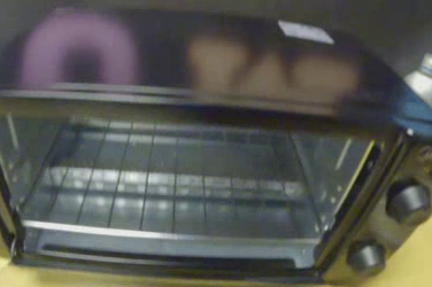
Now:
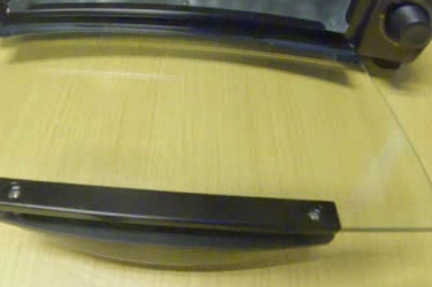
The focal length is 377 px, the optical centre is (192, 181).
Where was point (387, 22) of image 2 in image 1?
[349, 259]
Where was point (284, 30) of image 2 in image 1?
[260, 268]
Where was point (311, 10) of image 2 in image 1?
[284, 251]
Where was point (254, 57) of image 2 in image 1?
[235, 285]
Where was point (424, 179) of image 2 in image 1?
out of view
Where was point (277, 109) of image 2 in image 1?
out of view
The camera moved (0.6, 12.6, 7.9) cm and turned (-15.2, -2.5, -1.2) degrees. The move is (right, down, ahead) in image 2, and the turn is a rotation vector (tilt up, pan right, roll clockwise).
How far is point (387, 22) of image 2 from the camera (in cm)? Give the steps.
In image 1: (349, 259)
Lens distortion: too large to triangulate
Estimated depth: about 21.5 cm
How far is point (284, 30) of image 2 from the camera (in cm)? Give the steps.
In image 1: (260, 268)
Lens distortion: too large to triangulate
Estimated depth: about 24.3 cm
